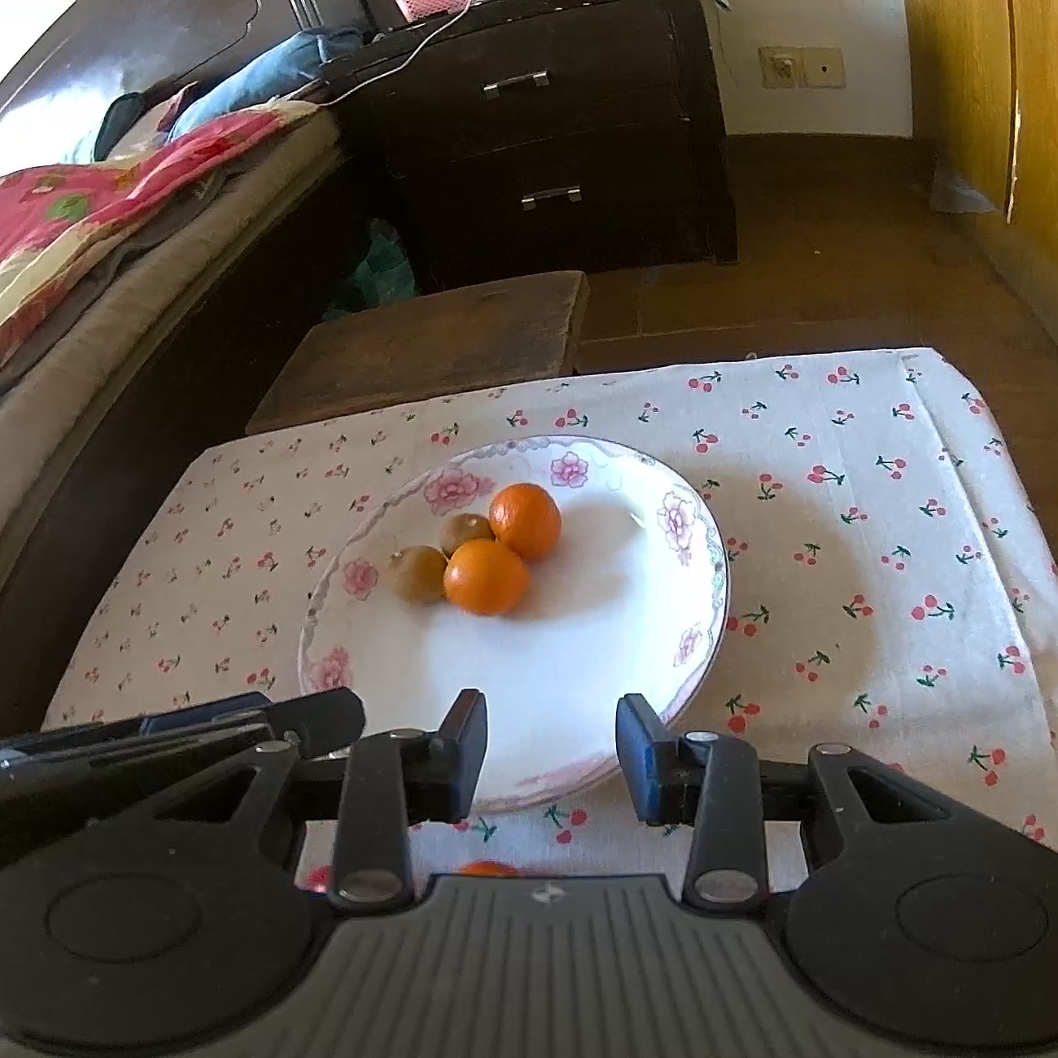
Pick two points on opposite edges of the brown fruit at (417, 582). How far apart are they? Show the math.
Actual span: about 2.7 cm
Edge pixels: (417, 545), (417, 603)
Span in pixels = 603 - 545 = 58 px
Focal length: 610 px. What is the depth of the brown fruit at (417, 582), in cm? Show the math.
Distance from the camera = focal length * actual span / span in pixels = 610 * 2.7 / 58 = 28.4 cm
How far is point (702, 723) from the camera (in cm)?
22.1
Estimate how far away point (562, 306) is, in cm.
43.4
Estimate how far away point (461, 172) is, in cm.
78.8
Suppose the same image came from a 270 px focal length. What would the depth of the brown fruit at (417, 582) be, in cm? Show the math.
Distance from the camera = focal length * actual span / span in pixels = 270 * 2.7 / 58 = 12.6 cm
